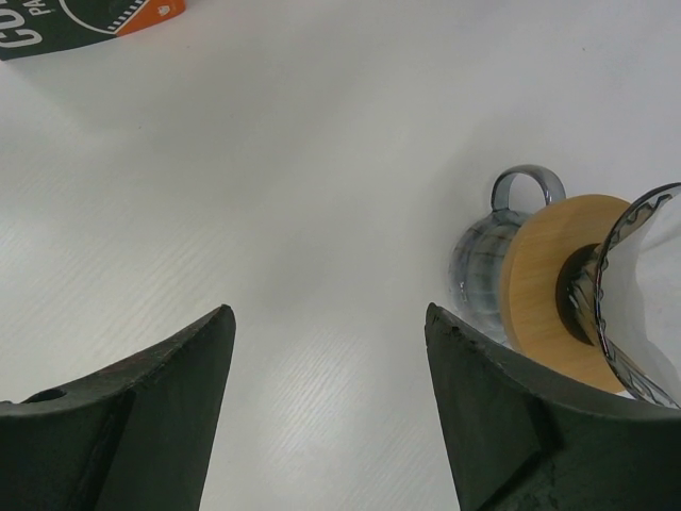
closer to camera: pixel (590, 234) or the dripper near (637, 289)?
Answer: The dripper near (637, 289)
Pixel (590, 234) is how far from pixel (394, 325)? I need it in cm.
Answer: ~15.0 cm
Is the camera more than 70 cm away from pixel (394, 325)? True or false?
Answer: False
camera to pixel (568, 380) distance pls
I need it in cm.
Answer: ~8.5 cm
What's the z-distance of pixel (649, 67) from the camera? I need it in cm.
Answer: ~39.1 cm
